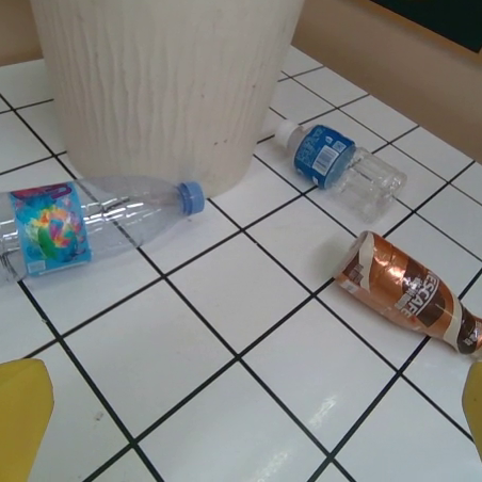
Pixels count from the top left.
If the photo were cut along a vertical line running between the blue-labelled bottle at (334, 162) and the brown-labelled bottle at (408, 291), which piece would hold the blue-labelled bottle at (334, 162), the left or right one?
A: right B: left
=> B
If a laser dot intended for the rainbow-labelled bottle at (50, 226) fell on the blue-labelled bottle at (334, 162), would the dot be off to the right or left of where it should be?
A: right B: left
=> A
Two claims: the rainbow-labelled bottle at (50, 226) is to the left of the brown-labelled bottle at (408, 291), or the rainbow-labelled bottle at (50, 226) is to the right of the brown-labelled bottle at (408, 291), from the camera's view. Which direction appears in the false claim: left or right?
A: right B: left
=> A
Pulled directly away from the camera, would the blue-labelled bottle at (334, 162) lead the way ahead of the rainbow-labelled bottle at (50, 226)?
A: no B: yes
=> B
